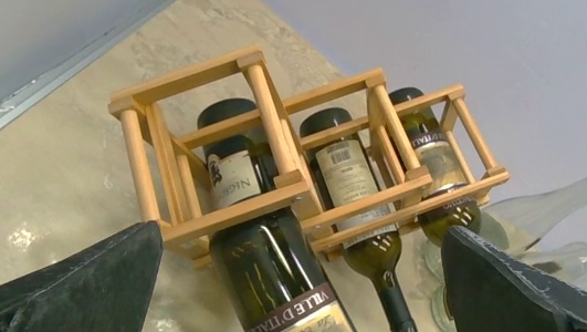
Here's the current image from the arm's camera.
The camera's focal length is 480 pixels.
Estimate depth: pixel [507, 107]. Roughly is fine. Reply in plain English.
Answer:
That's 0.83m.
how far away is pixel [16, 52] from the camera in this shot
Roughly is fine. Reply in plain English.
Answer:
Close to 0.50m.
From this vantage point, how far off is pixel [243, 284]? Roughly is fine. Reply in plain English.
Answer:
Maybe 0.35m.
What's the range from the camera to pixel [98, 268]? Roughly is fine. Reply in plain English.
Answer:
0.11m or so.
